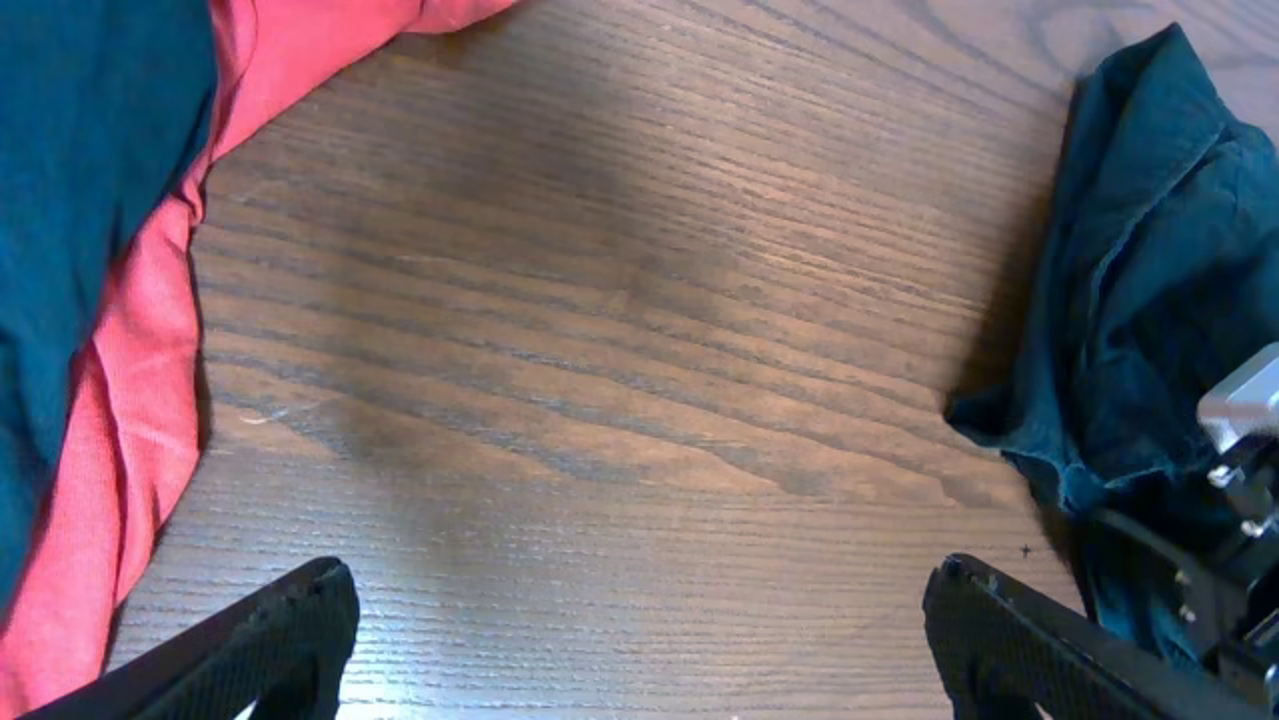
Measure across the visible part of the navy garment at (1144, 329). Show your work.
True span ≈ 20.1 cm
Opposite edges: (1070, 515), (1230, 116)
Span in pixels = √((1230 − 1070)² + (515 − 116)²) = 430 px
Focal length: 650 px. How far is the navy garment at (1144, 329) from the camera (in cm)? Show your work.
Distance from the camera = focal length × true span / span in pixels = 650 × 20.1 / 430 = 30.4 cm
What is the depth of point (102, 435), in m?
0.172
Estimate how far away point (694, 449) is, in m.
0.245
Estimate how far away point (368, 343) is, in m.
0.212
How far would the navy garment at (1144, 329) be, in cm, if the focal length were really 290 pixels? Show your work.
Distance from the camera = focal length × true span / span in pixels = 290 × 20.1 / 430 = 13.6 cm
